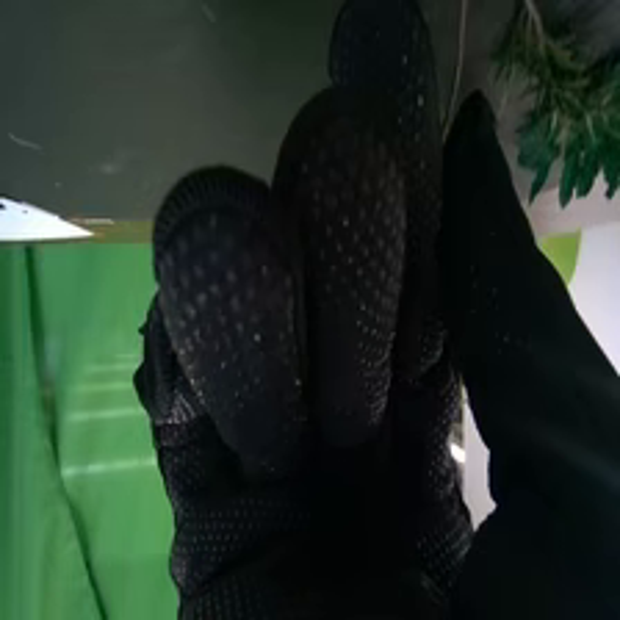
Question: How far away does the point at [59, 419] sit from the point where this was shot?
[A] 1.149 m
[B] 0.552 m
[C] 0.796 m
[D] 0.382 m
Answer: A

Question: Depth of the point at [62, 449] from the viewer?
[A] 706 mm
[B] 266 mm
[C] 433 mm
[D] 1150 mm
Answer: D

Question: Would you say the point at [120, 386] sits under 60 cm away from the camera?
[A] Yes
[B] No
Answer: B

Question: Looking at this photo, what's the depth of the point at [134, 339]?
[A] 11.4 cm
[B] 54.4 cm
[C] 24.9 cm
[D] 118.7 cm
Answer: D

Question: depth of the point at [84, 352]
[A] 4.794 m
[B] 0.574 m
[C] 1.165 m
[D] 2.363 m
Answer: C

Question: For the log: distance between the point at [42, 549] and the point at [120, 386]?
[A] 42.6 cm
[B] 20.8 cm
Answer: A

